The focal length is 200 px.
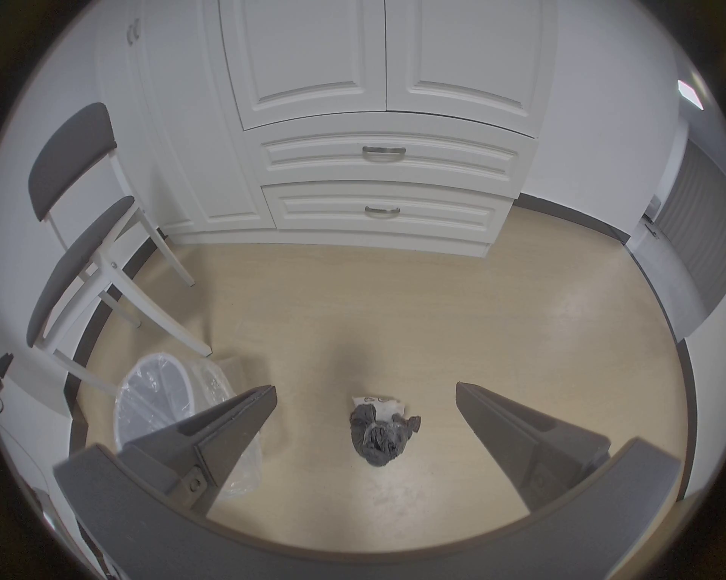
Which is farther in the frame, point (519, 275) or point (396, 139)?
point (519, 275)

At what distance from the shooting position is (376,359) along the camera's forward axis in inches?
18.51

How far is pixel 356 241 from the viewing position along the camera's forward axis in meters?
0.72

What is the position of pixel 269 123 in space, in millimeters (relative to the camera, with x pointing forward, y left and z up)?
(388, 251, 444)

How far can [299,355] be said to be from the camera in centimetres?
48.1

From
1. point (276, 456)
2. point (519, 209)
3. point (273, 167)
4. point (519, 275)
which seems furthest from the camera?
point (519, 209)

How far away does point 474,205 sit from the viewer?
509mm

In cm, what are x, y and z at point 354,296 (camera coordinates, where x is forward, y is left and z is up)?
(59.2, 2.7, -1.7)

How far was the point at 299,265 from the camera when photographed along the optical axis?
0.69 m

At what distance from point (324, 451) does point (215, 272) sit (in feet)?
2.48

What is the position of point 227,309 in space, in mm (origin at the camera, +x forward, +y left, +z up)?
(574, 455, -63)

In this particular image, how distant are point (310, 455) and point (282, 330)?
0.33 meters

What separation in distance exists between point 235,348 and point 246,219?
0.49m

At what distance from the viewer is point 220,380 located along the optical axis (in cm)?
25.5

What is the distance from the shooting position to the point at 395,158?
0.44m

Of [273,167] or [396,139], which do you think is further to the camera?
[273,167]

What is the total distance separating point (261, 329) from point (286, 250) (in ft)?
1.14

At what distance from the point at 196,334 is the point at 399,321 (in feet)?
2.12

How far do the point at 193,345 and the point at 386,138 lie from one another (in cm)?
73.4

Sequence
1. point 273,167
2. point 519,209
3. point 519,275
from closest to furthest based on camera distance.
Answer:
point 273,167, point 519,275, point 519,209

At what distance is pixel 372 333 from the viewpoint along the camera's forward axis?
0.51 m

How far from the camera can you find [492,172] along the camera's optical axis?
0.42 meters

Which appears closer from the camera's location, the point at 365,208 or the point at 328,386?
the point at 328,386
